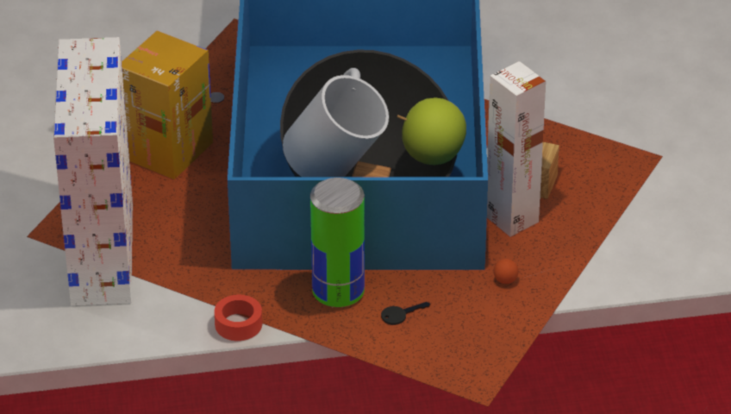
- depth to the box at x=167, y=103 (metres): 2.7
- the mug at x=336, y=128 z-depth (metres): 2.6
- the can at x=337, y=242 to the box at x=167, y=103 dist (metres): 0.3
- pixel x=76, y=357 range from camera (metres): 2.6
- estimated 3D distance, pixel x=163, y=227 to pixel x=727, y=241 (metres): 0.6
- the can at x=337, y=242 range from camera (metres): 2.6
- spatial distance pixel x=76, y=357 to pixel x=306, y=120 (metres): 0.3
- measured depth of pixel x=163, y=227 (metres): 2.8
